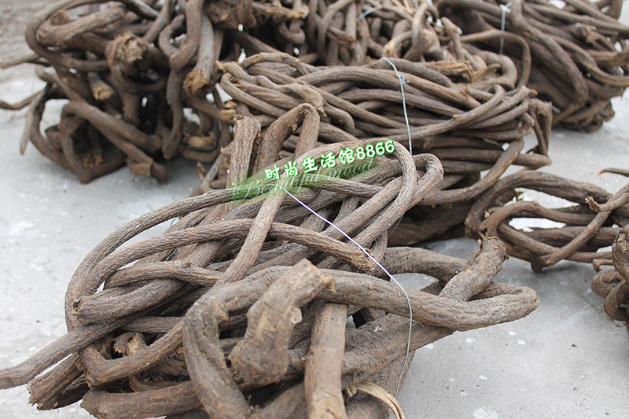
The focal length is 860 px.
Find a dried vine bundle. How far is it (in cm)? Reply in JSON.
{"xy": [381, 116], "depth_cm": 145.4}
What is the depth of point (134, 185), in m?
1.93
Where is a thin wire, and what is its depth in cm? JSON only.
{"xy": [380, 267], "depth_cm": 114.1}
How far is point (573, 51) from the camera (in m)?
1.96
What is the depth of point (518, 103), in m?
1.50
